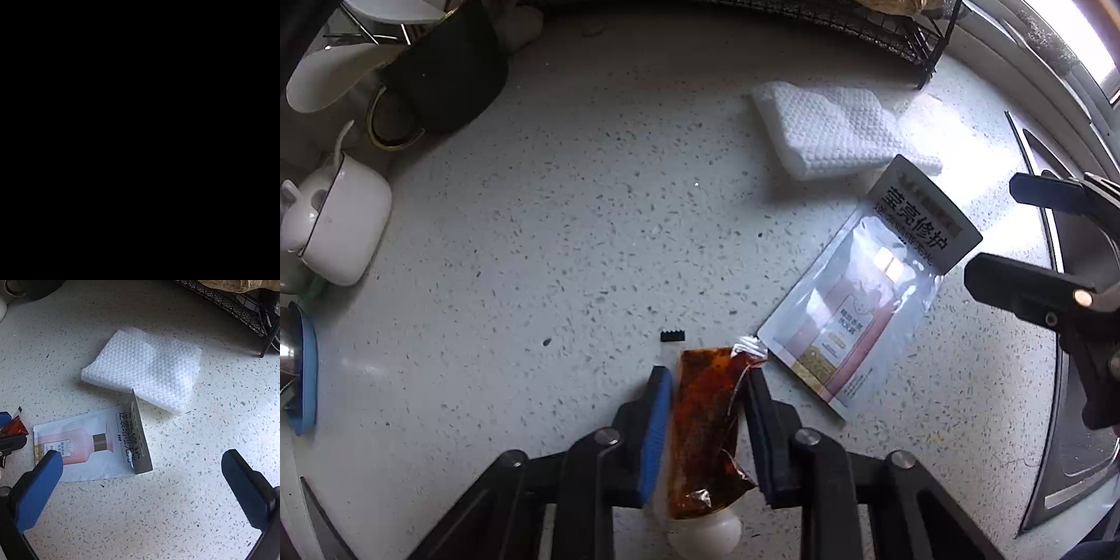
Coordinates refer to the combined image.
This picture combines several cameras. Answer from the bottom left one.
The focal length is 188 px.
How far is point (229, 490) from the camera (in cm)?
12.6
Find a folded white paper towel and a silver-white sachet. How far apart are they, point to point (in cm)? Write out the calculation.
Folded white paper towel: pixel (144, 368), depth ~ 16.5 cm
Silver-white sachet: pixel (92, 446), depth ~ 15.3 cm
Offset in the image plane ~ 8.0 cm
Depth offset = 16.5 - 15.3 = 1.2 cm
Straight-line distance = sqrt(offset in the image plane**2 + depth offset**2) = sqrt(8.0**2 + 1.2**2) = 8.1 cm
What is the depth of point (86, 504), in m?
0.134
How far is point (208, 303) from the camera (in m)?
0.205
